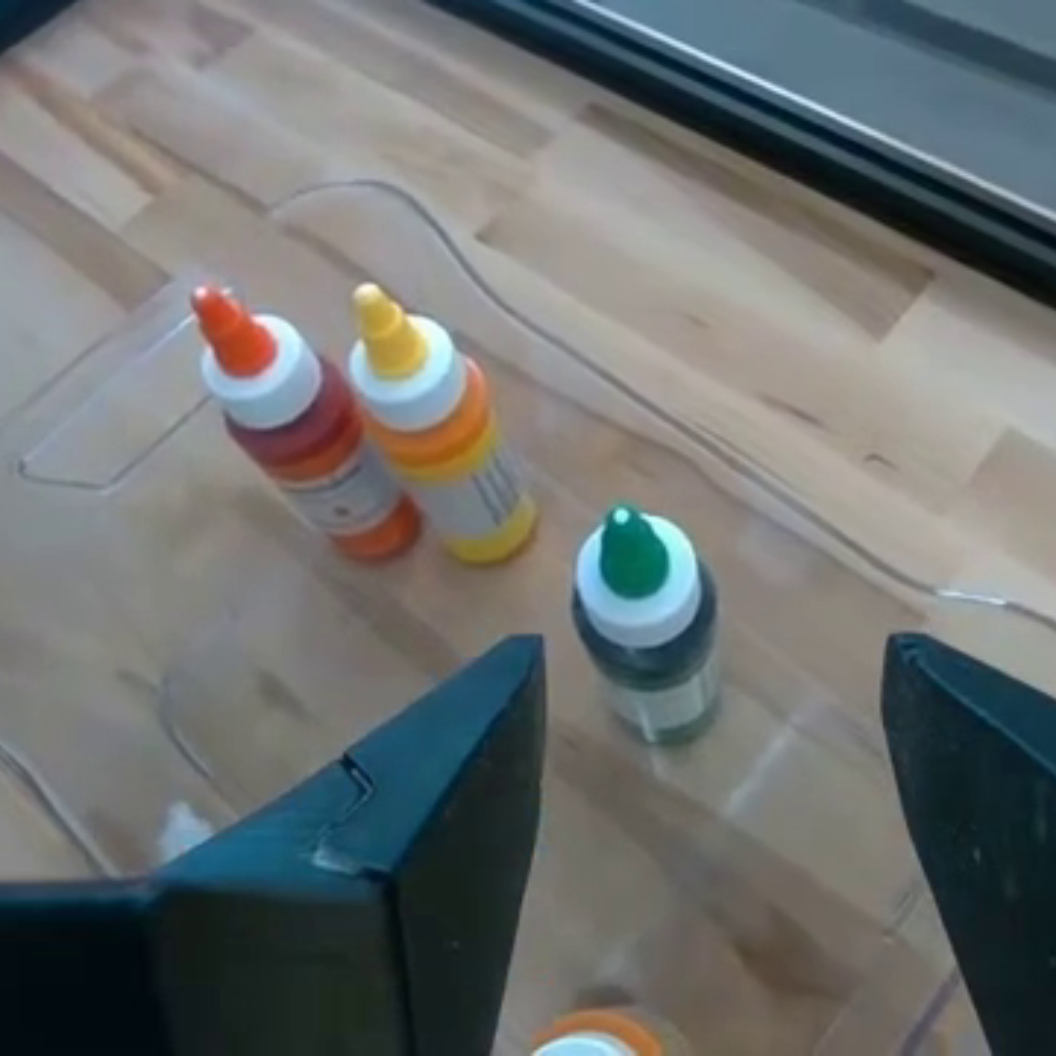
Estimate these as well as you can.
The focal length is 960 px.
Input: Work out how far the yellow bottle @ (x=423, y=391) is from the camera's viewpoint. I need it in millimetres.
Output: about 239mm
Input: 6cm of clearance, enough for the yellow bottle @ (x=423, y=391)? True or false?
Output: true
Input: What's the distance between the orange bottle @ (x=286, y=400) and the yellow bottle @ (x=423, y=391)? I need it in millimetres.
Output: about 40mm
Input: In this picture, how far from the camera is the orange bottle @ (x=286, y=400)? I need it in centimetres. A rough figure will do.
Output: about 25cm
